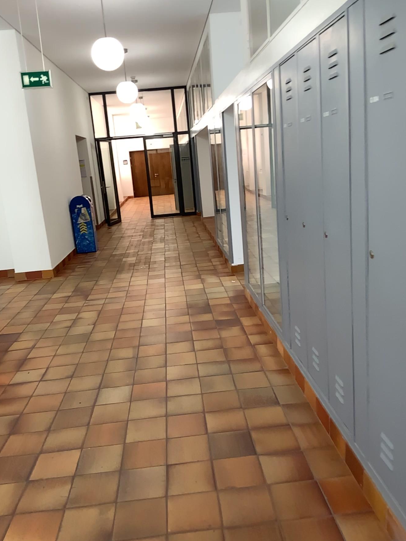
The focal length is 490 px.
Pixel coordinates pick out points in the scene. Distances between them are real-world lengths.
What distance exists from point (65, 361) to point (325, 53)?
309cm

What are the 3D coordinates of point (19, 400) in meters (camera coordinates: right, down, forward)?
(-1.32, 0.93, 3.50)

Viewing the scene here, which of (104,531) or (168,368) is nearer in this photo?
(104,531)

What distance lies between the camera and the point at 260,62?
345 cm

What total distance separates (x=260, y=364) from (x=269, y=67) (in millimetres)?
2189

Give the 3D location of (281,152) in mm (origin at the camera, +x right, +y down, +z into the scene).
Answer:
(541, -814, 3365)

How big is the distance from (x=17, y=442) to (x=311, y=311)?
1.97m

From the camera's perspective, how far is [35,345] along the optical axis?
455 cm

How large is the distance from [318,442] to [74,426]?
4.95ft

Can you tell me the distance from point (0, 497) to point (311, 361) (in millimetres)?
1920

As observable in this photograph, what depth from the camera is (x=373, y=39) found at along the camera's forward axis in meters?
1.80

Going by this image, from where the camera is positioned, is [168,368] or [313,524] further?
[168,368]

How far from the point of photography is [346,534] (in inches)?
82.5

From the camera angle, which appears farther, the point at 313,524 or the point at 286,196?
the point at 286,196

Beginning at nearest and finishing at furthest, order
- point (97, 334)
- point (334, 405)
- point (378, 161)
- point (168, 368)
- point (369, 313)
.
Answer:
point (378, 161) < point (369, 313) < point (334, 405) < point (168, 368) < point (97, 334)

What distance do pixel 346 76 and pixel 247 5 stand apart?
8.51 feet

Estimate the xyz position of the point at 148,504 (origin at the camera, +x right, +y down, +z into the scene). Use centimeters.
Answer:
(-26, 113, 237)

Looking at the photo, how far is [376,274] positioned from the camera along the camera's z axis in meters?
1.99

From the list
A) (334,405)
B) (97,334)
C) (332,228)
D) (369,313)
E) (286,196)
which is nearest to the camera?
(369,313)

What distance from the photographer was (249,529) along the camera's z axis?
7.11 ft

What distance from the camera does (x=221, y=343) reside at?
170 inches

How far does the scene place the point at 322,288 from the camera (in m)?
2.71

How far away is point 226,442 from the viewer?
111 inches
